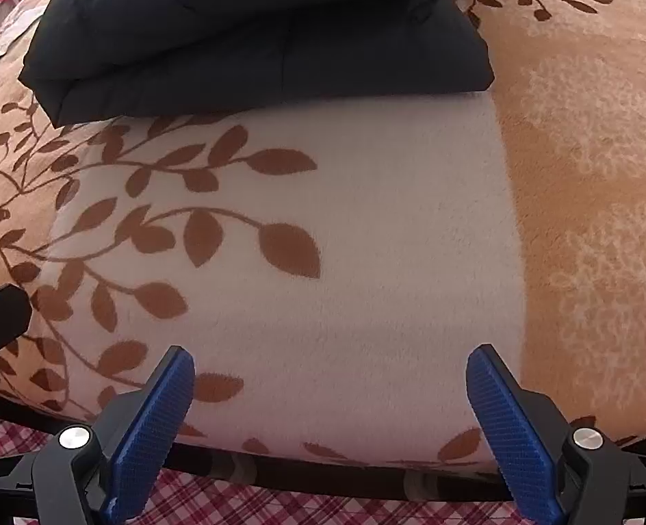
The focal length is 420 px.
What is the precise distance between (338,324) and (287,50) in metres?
0.140

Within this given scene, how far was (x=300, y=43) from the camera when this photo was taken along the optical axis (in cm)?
19.9

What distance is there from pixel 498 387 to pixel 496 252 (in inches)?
3.61

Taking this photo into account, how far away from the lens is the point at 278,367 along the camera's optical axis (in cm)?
18.0

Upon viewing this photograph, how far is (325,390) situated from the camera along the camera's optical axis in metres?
0.177

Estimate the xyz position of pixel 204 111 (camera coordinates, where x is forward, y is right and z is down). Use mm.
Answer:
(229, -69, -87)

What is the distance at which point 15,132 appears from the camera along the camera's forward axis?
11.19 inches

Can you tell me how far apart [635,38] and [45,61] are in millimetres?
399

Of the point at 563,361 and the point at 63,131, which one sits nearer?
the point at 563,361

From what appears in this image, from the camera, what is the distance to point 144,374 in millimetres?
195

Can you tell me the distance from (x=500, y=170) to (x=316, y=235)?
0.308 feet

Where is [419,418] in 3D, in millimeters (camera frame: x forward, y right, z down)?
(172, 41, 68)

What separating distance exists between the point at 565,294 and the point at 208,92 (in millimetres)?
204

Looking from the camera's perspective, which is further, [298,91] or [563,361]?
[298,91]

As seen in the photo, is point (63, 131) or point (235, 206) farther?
point (63, 131)

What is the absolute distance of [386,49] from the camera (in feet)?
0.631

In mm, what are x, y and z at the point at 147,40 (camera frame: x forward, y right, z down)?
(178, -88, -110)

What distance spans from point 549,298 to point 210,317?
0.148 meters

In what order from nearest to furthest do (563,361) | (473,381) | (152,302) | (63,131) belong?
(473,381)
(563,361)
(152,302)
(63,131)

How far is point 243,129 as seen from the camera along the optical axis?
8.84 inches

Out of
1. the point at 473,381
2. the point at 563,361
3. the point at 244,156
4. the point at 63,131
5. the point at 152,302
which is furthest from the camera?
the point at 63,131

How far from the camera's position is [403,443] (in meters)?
0.178

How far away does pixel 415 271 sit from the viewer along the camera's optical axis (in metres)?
0.175
